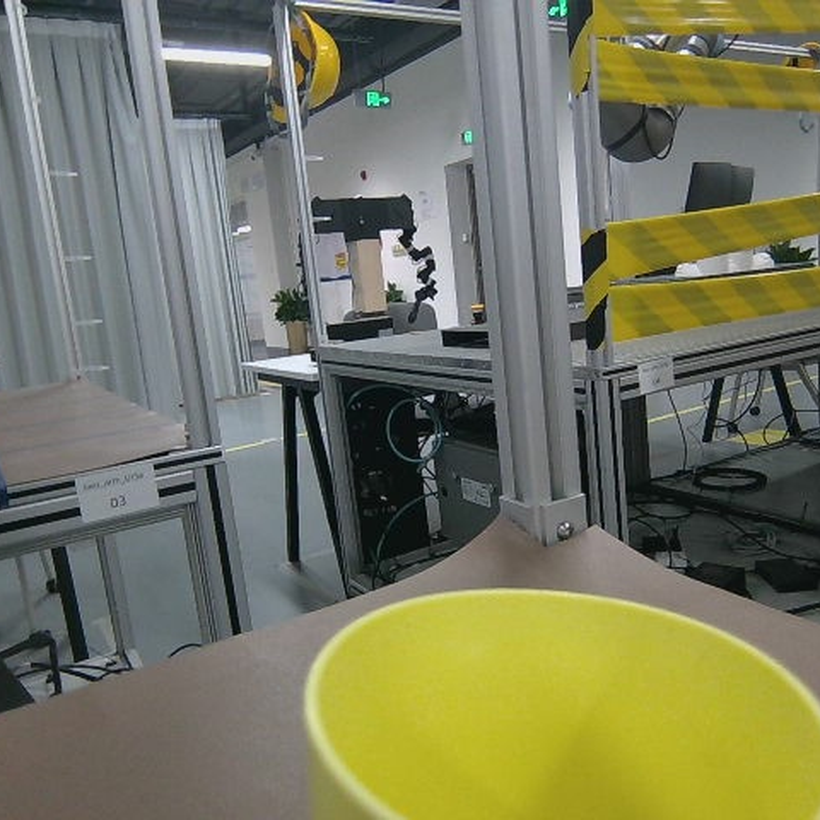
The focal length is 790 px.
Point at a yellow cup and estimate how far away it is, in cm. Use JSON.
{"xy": [434, 747], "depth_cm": 17.4}
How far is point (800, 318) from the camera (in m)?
1.577
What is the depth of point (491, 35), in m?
0.378
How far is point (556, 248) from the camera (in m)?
0.401
